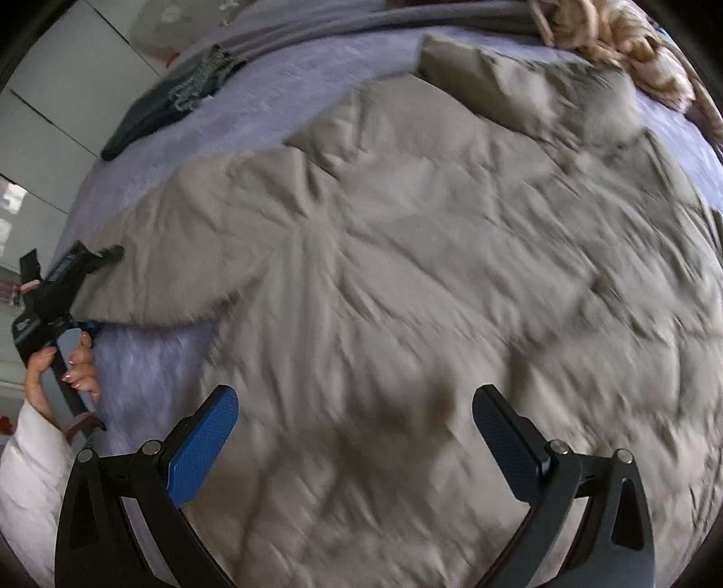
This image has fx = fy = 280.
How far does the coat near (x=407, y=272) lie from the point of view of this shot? 15.8 centimetres or so.
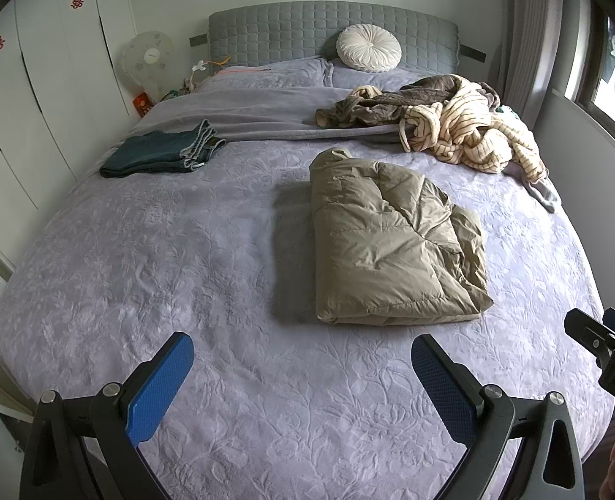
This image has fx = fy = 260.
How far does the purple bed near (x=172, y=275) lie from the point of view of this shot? 45.7 centimetres or so.
